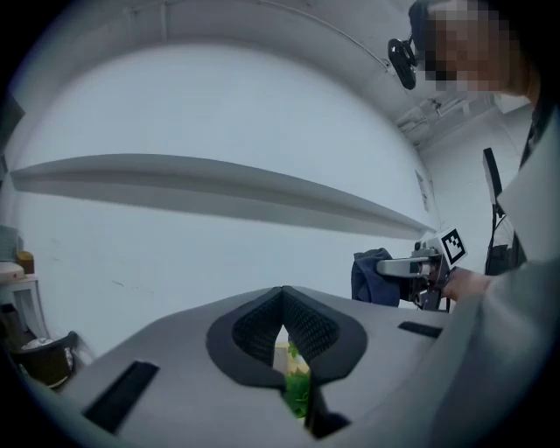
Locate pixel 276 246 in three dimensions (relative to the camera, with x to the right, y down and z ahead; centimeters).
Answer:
(-2.1, 10.1, 57.7)

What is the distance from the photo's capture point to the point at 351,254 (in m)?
0.724

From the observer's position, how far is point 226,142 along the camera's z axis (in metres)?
0.407

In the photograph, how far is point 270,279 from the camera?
547 mm

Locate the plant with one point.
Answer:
(297, 391)

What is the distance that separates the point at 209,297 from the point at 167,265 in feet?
0.703

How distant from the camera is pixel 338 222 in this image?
0.721 meters

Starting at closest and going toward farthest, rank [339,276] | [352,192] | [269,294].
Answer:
[269,294]
[352,192]
[339,276]

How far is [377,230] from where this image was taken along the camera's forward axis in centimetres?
85.5

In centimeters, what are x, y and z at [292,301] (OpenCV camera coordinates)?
(0.9, 5.8, 8.9)

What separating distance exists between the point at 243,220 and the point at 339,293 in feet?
2.112

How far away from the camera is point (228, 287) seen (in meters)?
0.485

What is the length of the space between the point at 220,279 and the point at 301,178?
20.23 inches

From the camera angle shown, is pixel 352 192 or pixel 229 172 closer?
pixel 229 172

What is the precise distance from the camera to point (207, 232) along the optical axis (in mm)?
490

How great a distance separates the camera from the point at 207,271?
0.468m

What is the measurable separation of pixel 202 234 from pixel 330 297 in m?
0.531

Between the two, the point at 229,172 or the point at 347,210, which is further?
the point at 347,210
